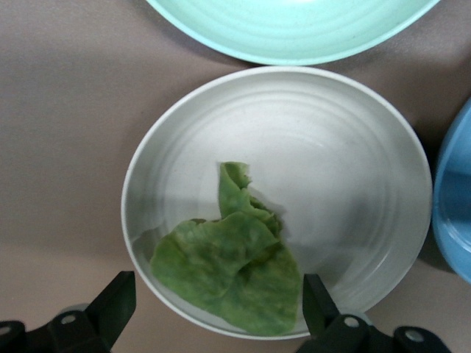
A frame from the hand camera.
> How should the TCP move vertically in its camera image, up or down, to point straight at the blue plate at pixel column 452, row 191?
Up.
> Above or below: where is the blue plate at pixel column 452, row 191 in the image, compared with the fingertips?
The blue plate at pixel column 452, row 191 appears above the fingertips in the image.
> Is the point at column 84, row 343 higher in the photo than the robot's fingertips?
No.
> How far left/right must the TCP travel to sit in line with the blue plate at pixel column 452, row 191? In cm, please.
About 15.5 cm to the right, I think.
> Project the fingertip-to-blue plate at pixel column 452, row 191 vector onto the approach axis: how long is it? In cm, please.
3.1 cm from the fingertips.
